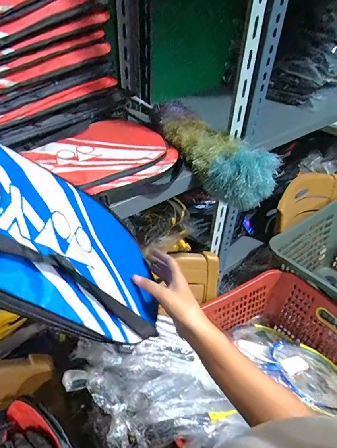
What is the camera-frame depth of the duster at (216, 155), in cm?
66.8
